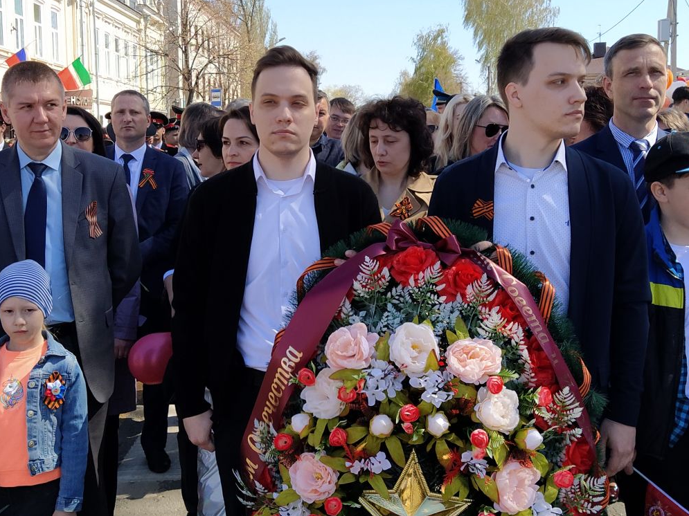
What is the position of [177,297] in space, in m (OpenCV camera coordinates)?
(-0.64, 0.15, 3.10)

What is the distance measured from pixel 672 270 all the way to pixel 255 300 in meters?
1.62

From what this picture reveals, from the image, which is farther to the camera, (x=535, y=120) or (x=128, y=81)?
(x=128, y=81)

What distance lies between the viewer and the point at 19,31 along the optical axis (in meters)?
34.7

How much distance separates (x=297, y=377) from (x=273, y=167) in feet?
3.15

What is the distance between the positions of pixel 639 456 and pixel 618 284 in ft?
2.54

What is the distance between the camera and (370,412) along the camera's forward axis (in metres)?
2.41

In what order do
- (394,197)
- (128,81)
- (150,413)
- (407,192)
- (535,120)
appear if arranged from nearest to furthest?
(535,120), (407,192), (394,197), (150,413), (128,81)

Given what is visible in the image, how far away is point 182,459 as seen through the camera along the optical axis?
4529 millimetres

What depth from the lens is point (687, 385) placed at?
3219 millimetres

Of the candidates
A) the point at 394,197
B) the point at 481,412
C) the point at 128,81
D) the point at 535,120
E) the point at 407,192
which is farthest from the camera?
the point at 128,81

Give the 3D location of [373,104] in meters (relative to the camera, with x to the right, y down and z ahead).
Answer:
(0.17, -0.90, 4.72)

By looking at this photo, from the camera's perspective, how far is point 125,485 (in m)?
5.32

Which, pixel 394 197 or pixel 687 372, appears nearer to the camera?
pixel 687 372

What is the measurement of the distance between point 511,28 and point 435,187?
51411 millimetres

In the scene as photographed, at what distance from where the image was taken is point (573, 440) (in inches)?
95.5

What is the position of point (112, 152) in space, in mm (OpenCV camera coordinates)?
(-1804, -822, 6263)

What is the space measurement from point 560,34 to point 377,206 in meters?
0.92

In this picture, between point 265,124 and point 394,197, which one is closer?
point 265,124

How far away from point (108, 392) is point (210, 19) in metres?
32.6

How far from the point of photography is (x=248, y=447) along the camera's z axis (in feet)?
8.56

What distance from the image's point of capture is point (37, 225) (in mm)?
3529

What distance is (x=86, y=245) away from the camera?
11.8 feet
